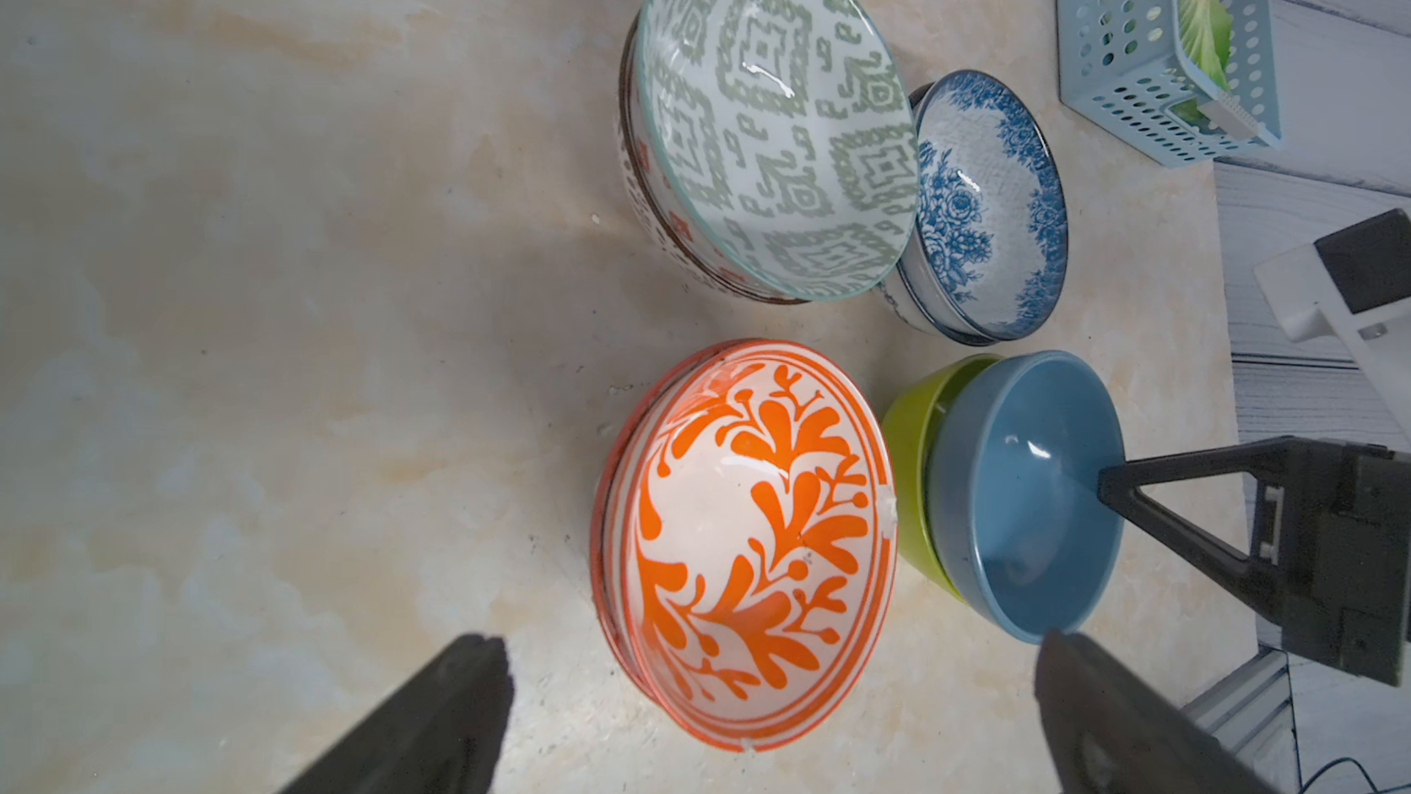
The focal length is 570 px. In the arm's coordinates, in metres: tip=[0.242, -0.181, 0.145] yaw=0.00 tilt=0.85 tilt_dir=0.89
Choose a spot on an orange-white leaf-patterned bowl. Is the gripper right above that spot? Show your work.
Orange-white leaf-patterned bowl: at (754, 563)
Where the gripper would land: (603, 559)
Offset right in the picture: about 0.079 m
Offset up in the picture: about -0.020 m
Picture right, in the arm's axes = (cos(yaw), sin(yaw)) = (cos(0.00), sin(0.00)) = (1.000, 0.000)
Picture up, in the arm's axes = (-sin(yaw), cos(yaw)) = (0.000, 1.000)
Move = offset right * picture right + offset up * picture up = 0.079 * (1.000, 0.000) + (-0.020) * (0.000, 1.000) = (0.079, -0.020) m
Target = tip + move = (0.242, -0.181) + (0.079, -0.020) = (0.321, -0.201) m
Length of the move = sqrt(0.079^2 + (-0.020)^2) = 0.081 m
Lined up (within 0.02 m)? 0.081 >= 0.02, so no
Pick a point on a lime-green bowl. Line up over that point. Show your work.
Lime-green bowl: at (911, 422)
Where the gripper would land: (603, 559)
Offset right in the picture: about 0.149 m
Offset up in the picture: about 0.031 m
Picture right, in the arm's axes = (cos(yaw), sin(yaw)) = (cos(0.00), sin(0.00)) = (1.000, 0.000)
Picture up, in the arm's axes = (-sin(yaw), cos(yaw)) = (0.000, 1.000)
Move = offset right * picture right + offset up * picture up = 0.149 * (1.000, 0.000) + 0.031 * (0.000, 1.000) = (0.149, 0.031) m
Target = tip + move = (0.242, -0.181) + (0.149, 0.031) = (0.391, -0.150) m
Length of the move = sqrt(0.149^2 + 0.031^2) = 0.152 m
Lined up to begin with (within 0.02 m)? 0.152 >= 0.02, so no
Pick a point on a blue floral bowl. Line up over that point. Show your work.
Blue floral bowl: at (984, 258)
Where the gripper would land: (603, 559)
Offset right in the picture: about 0.213 m
Offset up in the picture: about 0.111 m
Picture right, in the arm's axes = (cos(yaw), sin(yaw)) = (cos(0.00), sin(0.00)) = (1.000, 0.000)
Picture up, in the arm's axes = (-sin(yaw), cos(yaw)) = (0.000, 1.000)
Move = offset right * picture right + offset up * picture up = 0.213 * (1.000, 0.000) + 0.111 * (0.000, 1.000) = (0.213, 0.111) m
Target = tip + move = (0.242, -0.181) + (0.213, 0.111) = (0.455, -0.070) m
Length of the move = sqrt(0.213^2 + 0.111^2) = 0.240 m
Lined up to begin with (within 0.02 m)? 0.240 >= 0.02, so no
